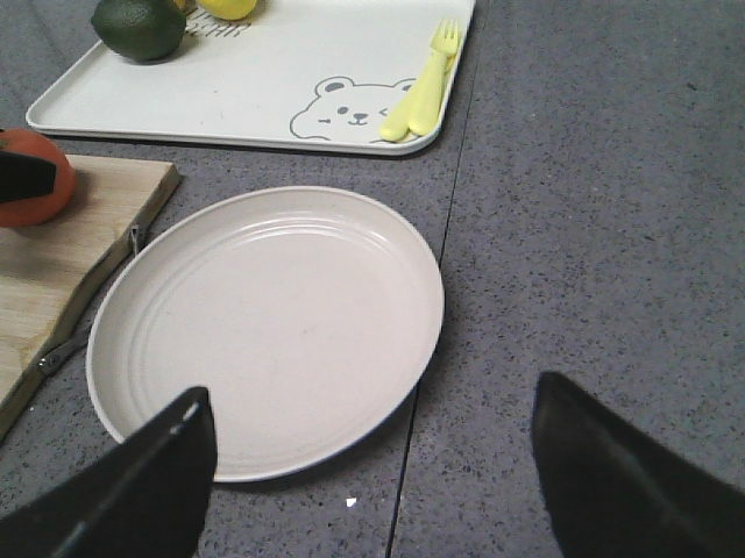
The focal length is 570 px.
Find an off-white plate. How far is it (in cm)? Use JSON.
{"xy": [293, 299], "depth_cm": 35.2}
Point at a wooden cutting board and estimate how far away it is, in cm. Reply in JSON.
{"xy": [55, 262], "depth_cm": 38.2}
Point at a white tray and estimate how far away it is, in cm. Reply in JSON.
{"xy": [241, 84], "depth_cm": 52.8}
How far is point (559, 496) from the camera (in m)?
0.102
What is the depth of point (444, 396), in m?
0.298
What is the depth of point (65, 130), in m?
0.497
